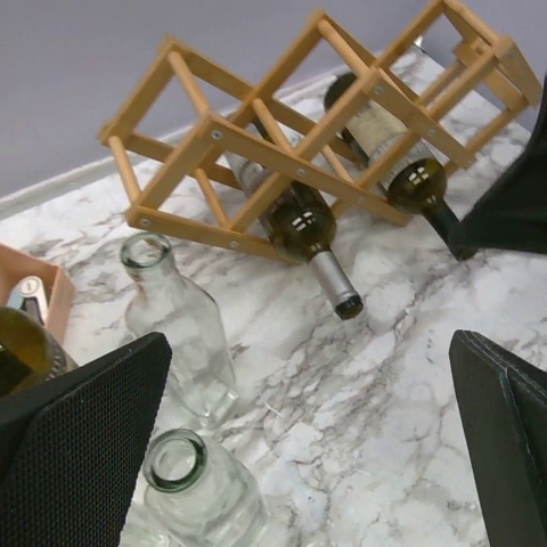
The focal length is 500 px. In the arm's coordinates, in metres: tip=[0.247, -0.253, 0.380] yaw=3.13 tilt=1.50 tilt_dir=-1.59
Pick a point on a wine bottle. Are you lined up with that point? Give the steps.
Wine bottle: at (414, 182)
Spot straight below the gripper: (296, 535)
Gap right in the image ≈ 0.119 m
Gap up in the image ≈ 0.342 m
Image right, in the arm's axes = (cos(yaw), sin(yaw)) = (cos(3.13), sin(3.13)) = (-1.000, 0.012)
Image up, in the arm's axes = (-sin(yaw), cos(yaw)) = (-0.012, -1.000)
Move = gap right × image right + gap up × image up = 0.119 × (-1.000, 0.012) + 0.342 × (-0.012, -1.000) = (-0.123, -0.341) m
Goal = tip + move = (0.247, -0.253) + (-0.123, -0.341) = (0.124, -0.594) m
Length of the move = √((-0.123)² + (-0.341)²) = 0.363 m
Lined up (within 0.02 m)? 0.363 ≥ 0.02, so no
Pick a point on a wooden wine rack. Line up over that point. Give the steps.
Wooden wine rack: at (490, 63)
Spot straight below the gripper: (296, 535)
Gap right in the image ≈ 0.176 m
Gap up in the image ≈ 0.385 m
Image right, in the arm's axes = (cos(yaw), sin(yaw)) = (cos(3.13), sin(3.13)) = (-1.000, 0.012)
Image up, in the arm's axes = (-sin(yaw), cos(yaw)) = (-0.012, -1.000)
Move = gap right × image right + gap up × image up = 0.176 × (-1.000, 0.012) + 0.385 × (-0.012, -1.000) = (-0.181, -0.383) m
Goal = tip + move = (0.247, -0.253) + (-0.181, -0.383) = (0.066, -0.636) m
Length of the move = √((-0.181)² + (-0.383)²) = 0.424 m
Lined up before moving (within 0.02 m)? 0.424 ≥ 0.02, so no
